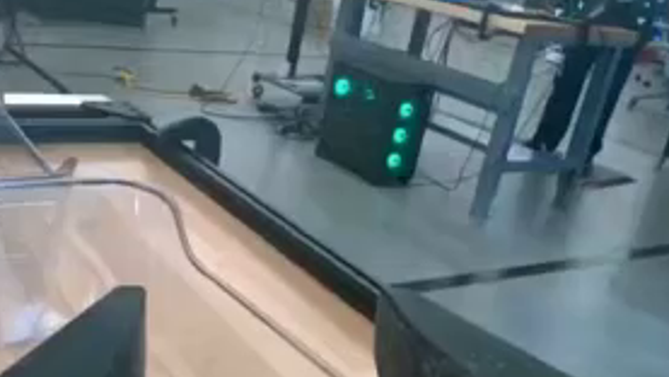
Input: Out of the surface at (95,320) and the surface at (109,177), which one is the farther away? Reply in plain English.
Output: The more distant is the surface at (109,177).
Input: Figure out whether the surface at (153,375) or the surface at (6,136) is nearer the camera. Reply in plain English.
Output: The surface at (153,375) is the nearer one.
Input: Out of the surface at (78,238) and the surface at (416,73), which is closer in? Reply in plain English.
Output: It's the surface at (78,238).
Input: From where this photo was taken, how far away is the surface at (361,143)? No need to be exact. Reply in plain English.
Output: Its depth is about 317 centimeters.
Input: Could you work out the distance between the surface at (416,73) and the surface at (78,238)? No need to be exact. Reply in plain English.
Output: It comes to 249 centimeters.
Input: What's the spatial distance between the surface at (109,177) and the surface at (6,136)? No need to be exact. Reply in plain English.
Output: Best guess: 11 centimeters.
